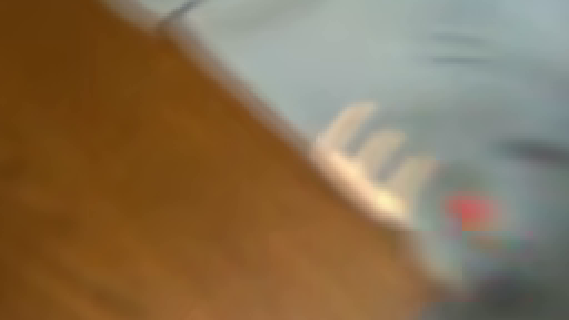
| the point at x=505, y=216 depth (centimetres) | 20 |
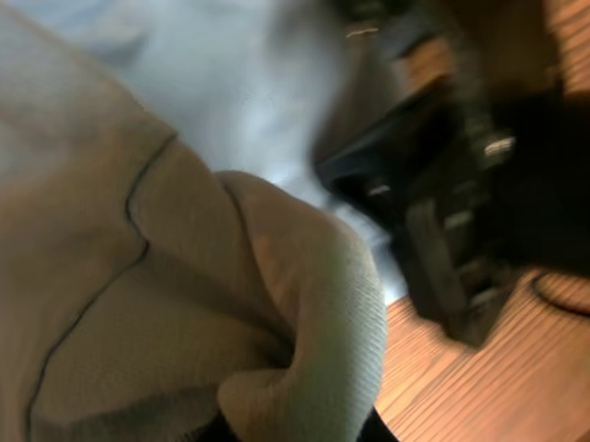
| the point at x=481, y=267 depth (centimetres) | 12 |
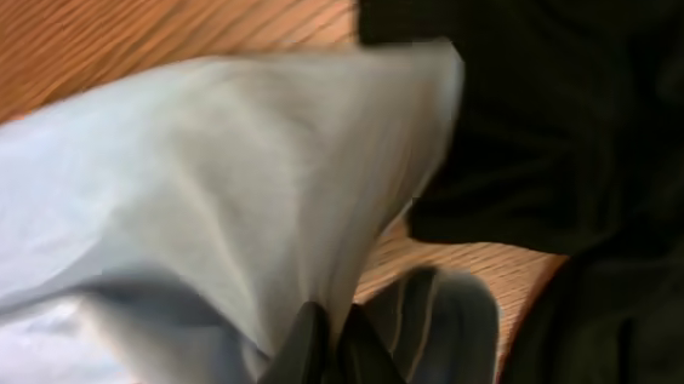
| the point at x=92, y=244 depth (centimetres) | 25 |
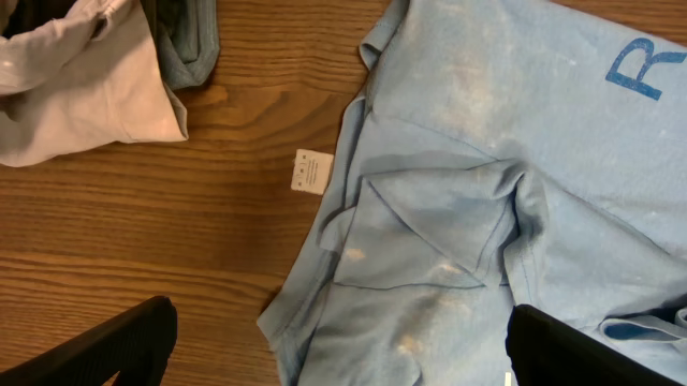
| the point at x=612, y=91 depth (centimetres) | 21 |
